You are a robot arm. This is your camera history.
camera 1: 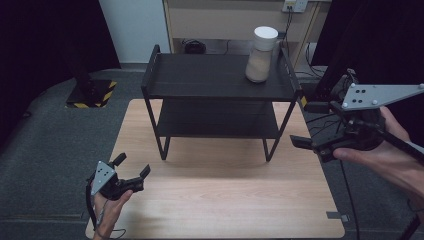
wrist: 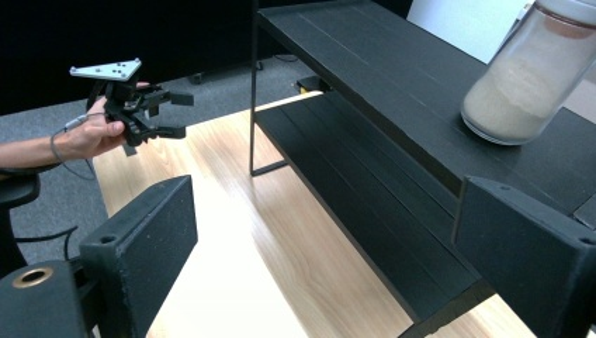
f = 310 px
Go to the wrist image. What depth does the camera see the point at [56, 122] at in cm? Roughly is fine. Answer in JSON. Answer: {"value_cm": 185}
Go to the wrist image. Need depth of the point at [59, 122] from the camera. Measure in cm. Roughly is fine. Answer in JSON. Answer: {"value_cm": 185}
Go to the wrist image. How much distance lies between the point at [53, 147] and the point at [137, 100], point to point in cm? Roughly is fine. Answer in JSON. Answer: {"value_cm": 16}
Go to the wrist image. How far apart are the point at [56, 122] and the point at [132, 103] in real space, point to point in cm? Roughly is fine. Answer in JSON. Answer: {"value_cm": 172}
